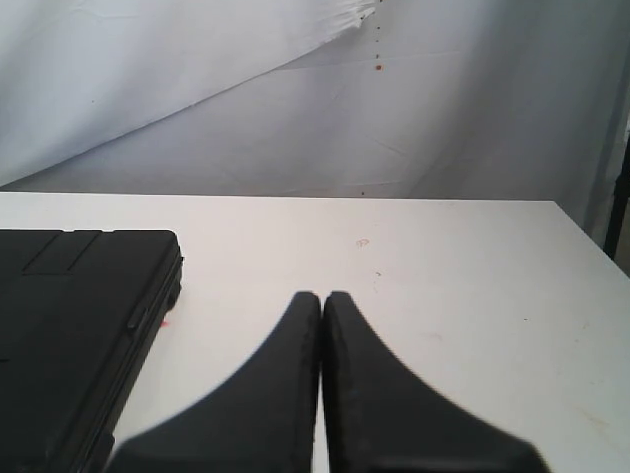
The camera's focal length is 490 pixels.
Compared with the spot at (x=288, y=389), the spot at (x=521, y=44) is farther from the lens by 800 millimetres.
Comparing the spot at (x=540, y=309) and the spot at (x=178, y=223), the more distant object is the spot at (x=178, y=223).
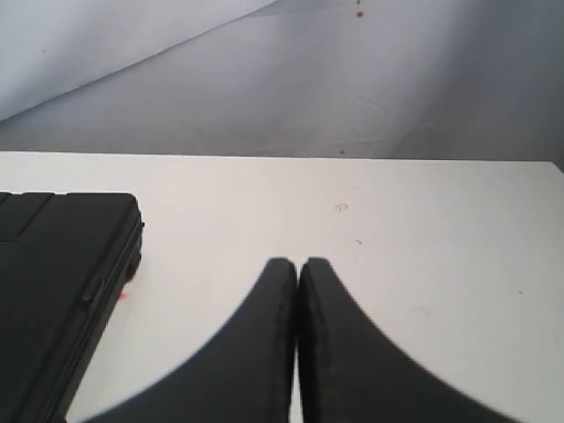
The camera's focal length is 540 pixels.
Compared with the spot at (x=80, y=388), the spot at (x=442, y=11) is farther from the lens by 514 millimetres.
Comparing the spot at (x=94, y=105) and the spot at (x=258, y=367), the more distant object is the spot at (x=94, y=105).
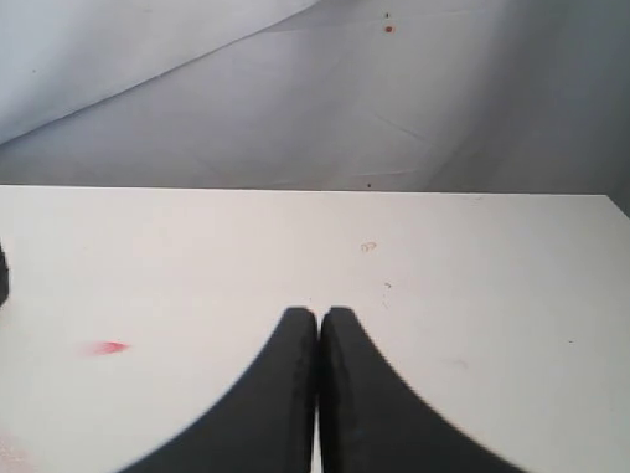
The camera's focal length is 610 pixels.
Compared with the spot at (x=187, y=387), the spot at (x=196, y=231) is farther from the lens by 198 millimetres.
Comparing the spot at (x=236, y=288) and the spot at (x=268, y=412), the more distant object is the spot at (x=236, y=288).
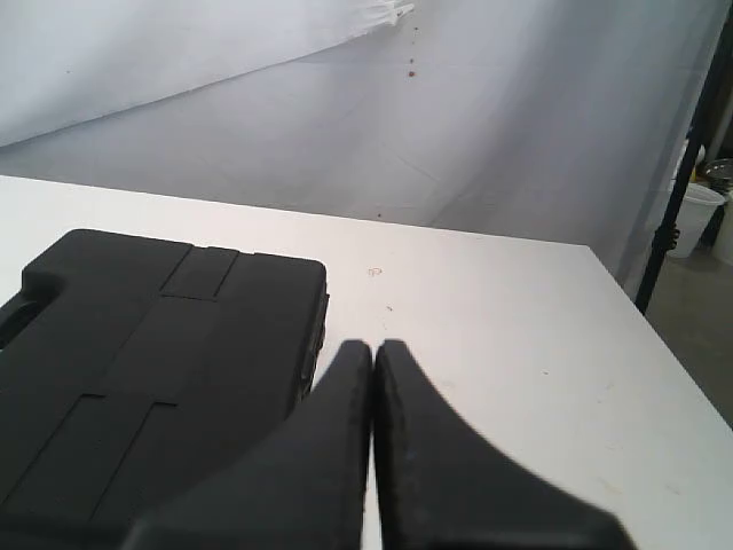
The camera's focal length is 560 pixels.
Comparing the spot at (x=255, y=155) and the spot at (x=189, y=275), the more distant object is the spot at (x=255, y=155).
